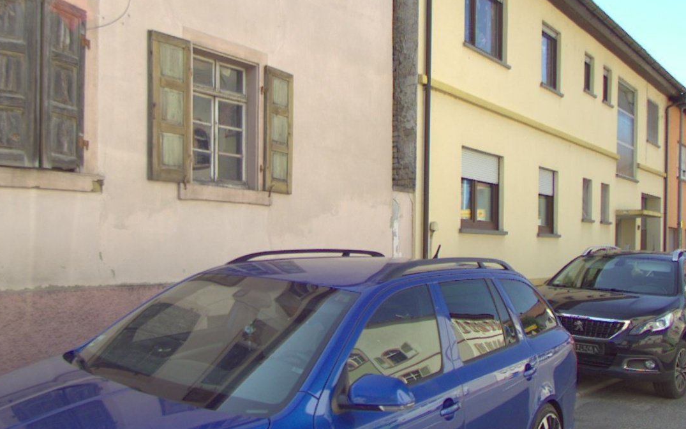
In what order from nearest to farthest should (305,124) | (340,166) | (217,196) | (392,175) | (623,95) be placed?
(217,196) → (305,124) → (340,166) → (392,175) → (623,95)

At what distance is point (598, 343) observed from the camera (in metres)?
6.98

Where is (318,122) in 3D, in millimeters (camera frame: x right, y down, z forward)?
(-332, -1098, 8029)

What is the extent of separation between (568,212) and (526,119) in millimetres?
3027

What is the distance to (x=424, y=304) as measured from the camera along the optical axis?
3.21 m

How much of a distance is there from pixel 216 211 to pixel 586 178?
39.1ft

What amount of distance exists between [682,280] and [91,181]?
6669mm

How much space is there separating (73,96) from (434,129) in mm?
6255

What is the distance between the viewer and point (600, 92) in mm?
17107

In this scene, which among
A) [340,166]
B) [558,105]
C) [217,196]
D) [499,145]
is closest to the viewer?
[217,196]

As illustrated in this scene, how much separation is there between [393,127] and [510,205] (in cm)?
406

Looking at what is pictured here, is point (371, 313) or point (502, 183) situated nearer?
point (371, 313)

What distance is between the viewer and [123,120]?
5.70 metres

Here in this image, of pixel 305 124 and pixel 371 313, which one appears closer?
pixel 371 313

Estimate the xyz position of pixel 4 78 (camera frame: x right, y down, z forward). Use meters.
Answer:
(-2.65, -1.03, 4.72)

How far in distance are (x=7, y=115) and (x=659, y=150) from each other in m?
21.5

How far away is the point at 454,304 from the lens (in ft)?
10.5

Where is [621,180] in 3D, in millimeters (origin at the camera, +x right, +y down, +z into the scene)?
(7500, -842, 18559)

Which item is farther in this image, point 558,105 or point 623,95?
point 623,95

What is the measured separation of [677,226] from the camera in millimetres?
25469

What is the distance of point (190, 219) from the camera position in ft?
20.7

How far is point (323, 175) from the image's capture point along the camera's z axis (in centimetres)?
810

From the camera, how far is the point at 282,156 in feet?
24.3
